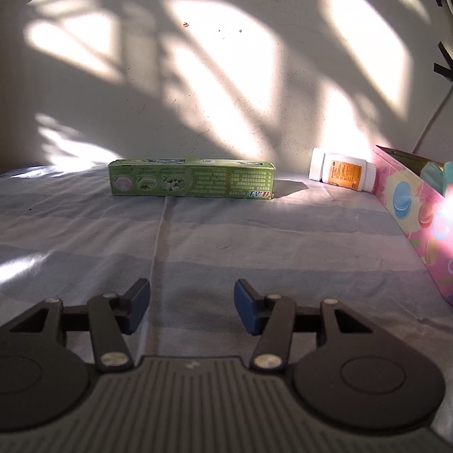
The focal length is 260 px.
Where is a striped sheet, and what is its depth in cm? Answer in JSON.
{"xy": [57, 237], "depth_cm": 23.7}
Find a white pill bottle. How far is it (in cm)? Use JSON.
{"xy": [343, 172], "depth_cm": 32.7}
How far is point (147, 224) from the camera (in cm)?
25.5
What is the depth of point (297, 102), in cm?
33.9
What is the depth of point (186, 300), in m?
0.175
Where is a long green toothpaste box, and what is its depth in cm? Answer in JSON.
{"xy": [192, 181], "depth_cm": 30.1}
